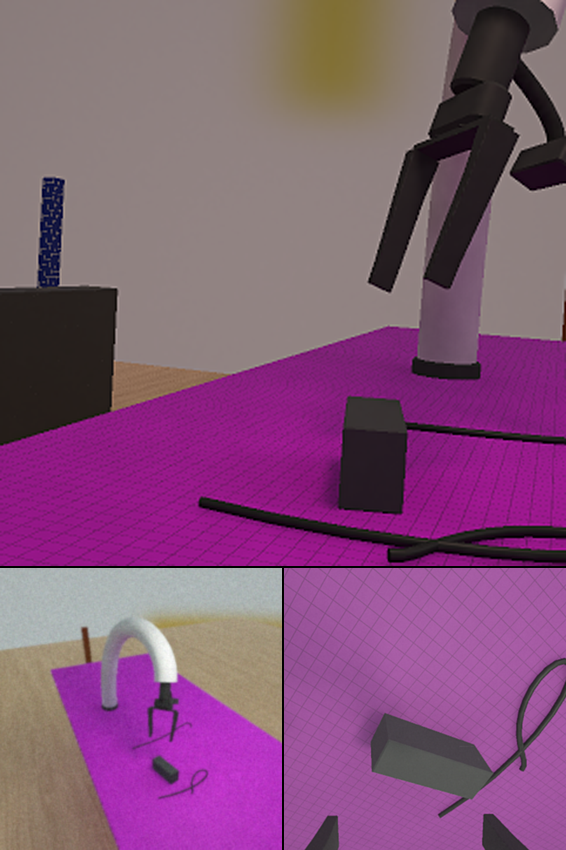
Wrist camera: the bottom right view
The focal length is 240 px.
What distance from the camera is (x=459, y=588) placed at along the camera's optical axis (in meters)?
0.20

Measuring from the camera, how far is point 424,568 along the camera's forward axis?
0.19 m

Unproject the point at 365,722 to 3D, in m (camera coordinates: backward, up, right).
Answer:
(-0.239, -0.013, -0.060)

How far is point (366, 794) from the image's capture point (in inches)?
11.18

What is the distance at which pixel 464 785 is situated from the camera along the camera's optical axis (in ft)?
0.78

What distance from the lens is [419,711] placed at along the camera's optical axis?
0.25 metres

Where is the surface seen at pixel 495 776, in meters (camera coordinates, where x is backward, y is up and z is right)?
(-0.303, -0.080, 0.082)

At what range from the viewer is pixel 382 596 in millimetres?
191

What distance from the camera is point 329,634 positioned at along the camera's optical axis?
0.19 metres

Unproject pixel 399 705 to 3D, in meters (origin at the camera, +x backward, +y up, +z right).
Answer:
(-0.239, 0.003, -0.025)

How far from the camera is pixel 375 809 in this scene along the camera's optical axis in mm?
299

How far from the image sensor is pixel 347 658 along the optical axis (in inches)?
8.14
